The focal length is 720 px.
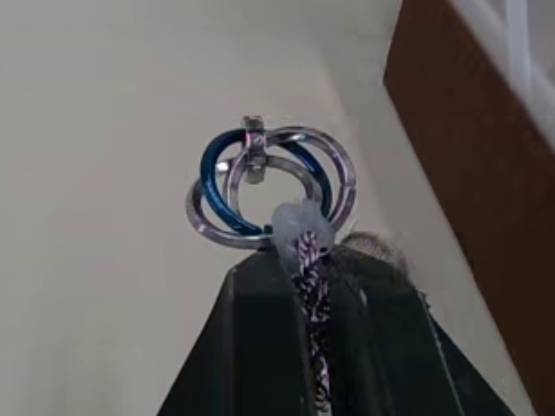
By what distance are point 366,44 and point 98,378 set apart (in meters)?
0.194

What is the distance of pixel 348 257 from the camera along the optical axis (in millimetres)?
92

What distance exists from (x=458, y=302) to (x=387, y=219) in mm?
36

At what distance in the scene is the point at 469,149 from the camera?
0.210 metres

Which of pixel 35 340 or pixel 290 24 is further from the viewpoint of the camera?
pixel 290 24

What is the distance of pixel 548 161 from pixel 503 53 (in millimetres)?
38

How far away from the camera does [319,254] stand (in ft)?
0.310

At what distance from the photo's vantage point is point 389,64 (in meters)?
0.274

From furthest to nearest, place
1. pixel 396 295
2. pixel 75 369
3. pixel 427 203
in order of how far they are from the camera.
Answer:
1. pixel 427 203
2. pixel 75 369
3. pixel 396 295

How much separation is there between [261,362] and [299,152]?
5.2 centimetres

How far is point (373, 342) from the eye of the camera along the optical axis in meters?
0.073

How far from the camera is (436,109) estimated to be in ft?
0.760

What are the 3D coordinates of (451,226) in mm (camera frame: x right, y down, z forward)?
(53, 6, 222)

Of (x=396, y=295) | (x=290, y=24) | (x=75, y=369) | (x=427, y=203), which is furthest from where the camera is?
(x=290, y=24)

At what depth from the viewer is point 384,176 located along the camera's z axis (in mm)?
240

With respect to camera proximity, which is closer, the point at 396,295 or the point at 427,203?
the point at 396,295

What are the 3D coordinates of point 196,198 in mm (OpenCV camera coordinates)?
(-12, -2, 108)

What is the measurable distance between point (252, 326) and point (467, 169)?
150 mm

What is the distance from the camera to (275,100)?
27.0 centimetres

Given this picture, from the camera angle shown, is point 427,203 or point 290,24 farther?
point 290,24

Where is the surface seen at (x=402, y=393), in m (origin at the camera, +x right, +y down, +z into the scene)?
(0.012, 0.017, 0.067)

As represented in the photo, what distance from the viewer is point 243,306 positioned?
0.257ft

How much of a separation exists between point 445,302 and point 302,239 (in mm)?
114
